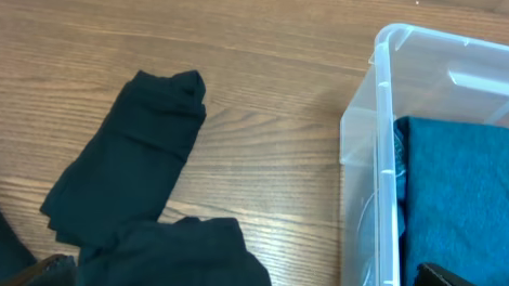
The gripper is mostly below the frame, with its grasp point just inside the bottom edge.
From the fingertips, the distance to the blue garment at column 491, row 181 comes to 356 mm.
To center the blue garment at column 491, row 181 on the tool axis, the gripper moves 249 mm to the right and 109 mm down.
